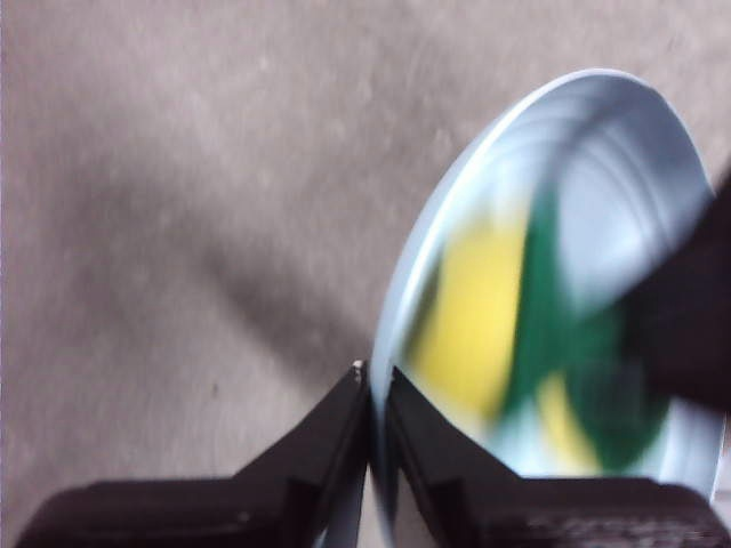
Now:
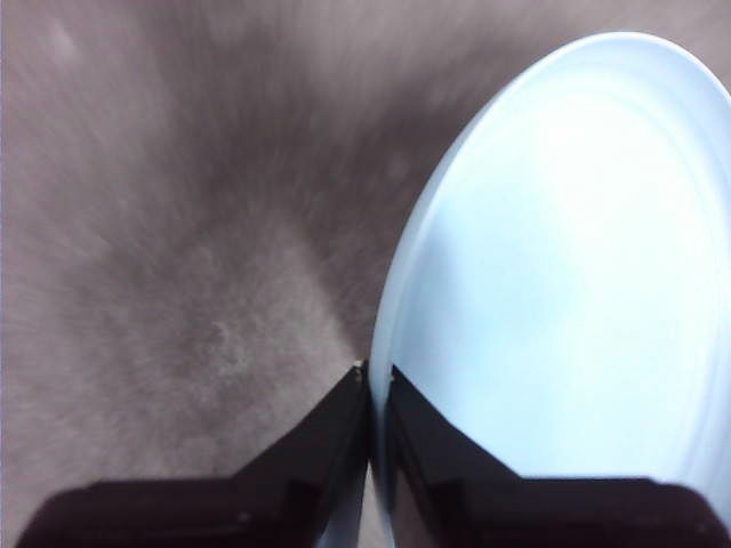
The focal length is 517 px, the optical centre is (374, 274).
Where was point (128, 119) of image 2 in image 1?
out of view
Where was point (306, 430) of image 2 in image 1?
on the gripper
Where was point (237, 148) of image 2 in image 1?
out of view
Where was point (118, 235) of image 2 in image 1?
out of view
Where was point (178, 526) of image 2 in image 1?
on the gripper
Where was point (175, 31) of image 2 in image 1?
out of view
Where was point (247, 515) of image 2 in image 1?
on the gripper
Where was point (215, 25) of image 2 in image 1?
out of view
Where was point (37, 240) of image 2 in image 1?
out of view
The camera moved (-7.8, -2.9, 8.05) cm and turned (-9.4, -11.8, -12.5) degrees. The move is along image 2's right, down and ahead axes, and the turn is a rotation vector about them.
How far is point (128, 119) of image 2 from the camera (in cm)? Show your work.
Same point in image 1: out of view, so can't triangulate
Depth ≈ 23.0 cm
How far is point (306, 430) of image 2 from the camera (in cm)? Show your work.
Same point in image 1: it moves with the camera, so can't triangulate
Depth ≈ 9.4 cm
